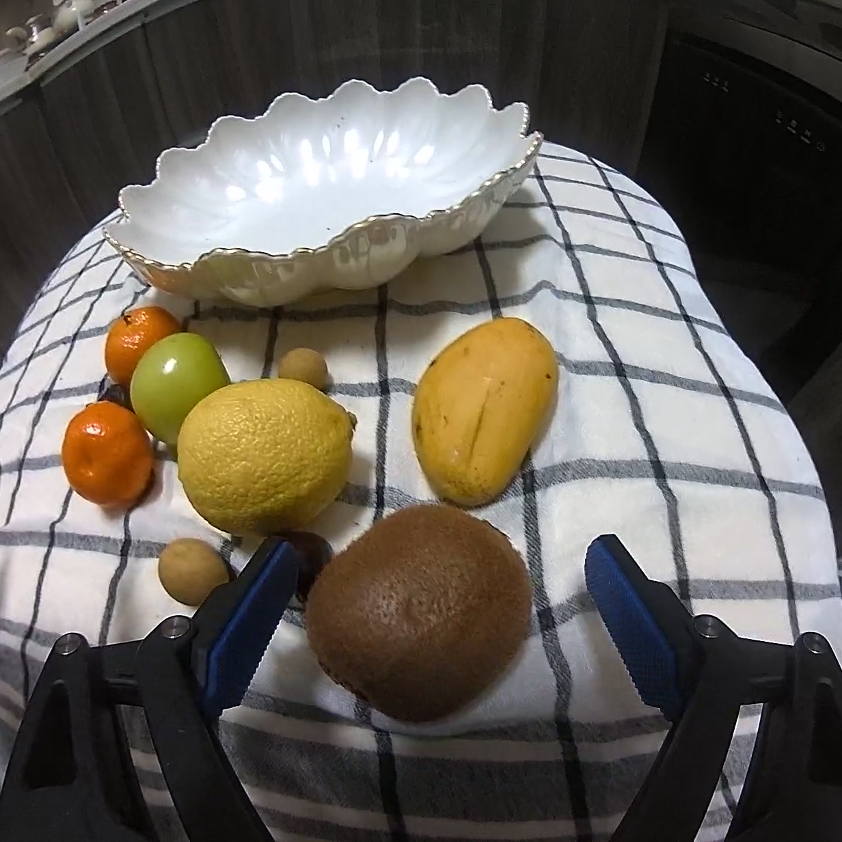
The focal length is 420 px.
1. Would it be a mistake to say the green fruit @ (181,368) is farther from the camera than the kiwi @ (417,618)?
no
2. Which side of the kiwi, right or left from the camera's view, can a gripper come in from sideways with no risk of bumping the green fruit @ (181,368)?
right
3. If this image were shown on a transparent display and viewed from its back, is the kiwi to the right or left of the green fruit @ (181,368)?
left
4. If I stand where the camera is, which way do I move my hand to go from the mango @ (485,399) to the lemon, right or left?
left
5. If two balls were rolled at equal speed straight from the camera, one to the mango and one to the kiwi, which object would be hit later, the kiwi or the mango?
the mango
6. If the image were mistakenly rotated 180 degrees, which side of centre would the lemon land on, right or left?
right
